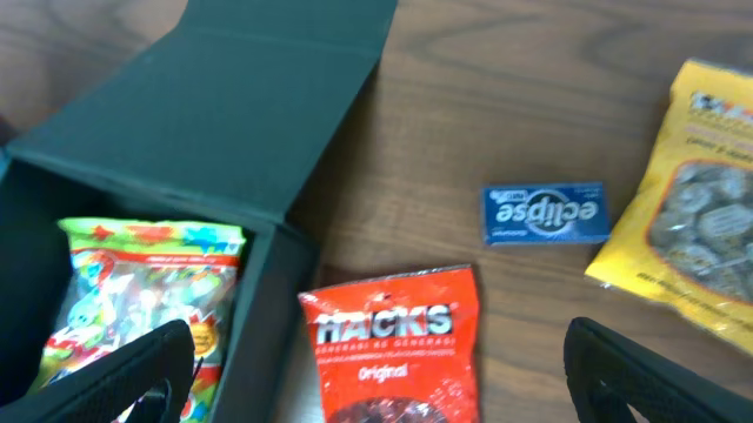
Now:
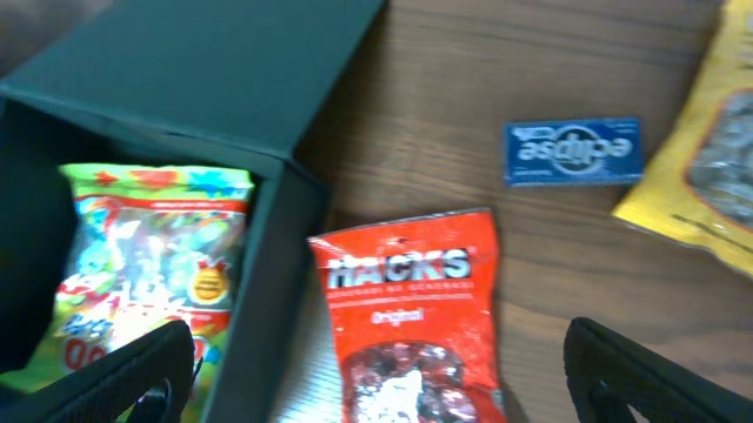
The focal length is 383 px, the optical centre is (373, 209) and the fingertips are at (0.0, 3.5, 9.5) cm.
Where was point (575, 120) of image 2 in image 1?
[547, 184]
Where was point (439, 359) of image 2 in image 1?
[424, 415]
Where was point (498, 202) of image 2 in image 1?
[479, 260]
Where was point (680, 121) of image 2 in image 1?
[641, 187]
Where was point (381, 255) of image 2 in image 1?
[368, 311]
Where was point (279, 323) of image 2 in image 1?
[267, 379]
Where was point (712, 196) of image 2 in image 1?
[673, 257]
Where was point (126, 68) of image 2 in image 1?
[131, 133]
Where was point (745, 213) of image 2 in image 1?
[703, 273]
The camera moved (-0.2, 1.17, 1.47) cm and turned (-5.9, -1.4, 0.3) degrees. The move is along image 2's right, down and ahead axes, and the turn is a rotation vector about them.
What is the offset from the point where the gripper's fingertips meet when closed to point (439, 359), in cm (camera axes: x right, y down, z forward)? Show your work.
Match in image 1: (424, 415)
Lens distortion: small
Corrected for the turn = (424, 415) rotated by (5.9, 1.4, -0.3) degrees = (432, 367)
Parallax in y = 367 - 359 = 8 px, too small to triangulate
Depth ≈ 21.2 cm
Right of the camera = (x - centre x) * depth / focal length = (439 - 373) * 21.2 / 383 = 3.7 cm
Down from the camera = (y - centre y) * depth / focal length = (359 - 209) * 21.2 / 383 = 8.3 cm
Offset = (right, down, depth) - fingertips = (3.7, 8.3, 21.2) - (0.0, 3.5, 9.5) = (3.7, 4.8, 11.7) cm
Between the fingers? no
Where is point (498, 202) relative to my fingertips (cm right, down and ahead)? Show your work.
Match in image 1: (479, 260)
Lens distortion: small
Corrected for the turn = (479, 260) rotated by (5.9, 1.4, -0.3) degrees = (488, 220)
Parallax in y = 220 - 202 = 18 px
Pixels from centre = 220 - 209 = 11 px
Depth = (focal length * move down - pixels from centre * move ahead) / parallax = (383 * 1.17 - 11 * 1.47) / 18 = (448.11 - 16.17) / 18 = 431.94 / 18 = 24.0 cm
Right of the camera = (x - centre x) * depth / focal length = (498 - 373) * 24.0 / 383 = 7.8 cm
Down from the camera = (y - centre y) * depth / focal length = (202 - 209) * 24.0 / 383 = -0.4 cm
Offset = (right, down, depth) - fingertips = (7.8, -0.4, 24.0) - (0.0, 3.5, 9.5) = (7.8, -3.9, 14.5) cm
Between the fingers? no
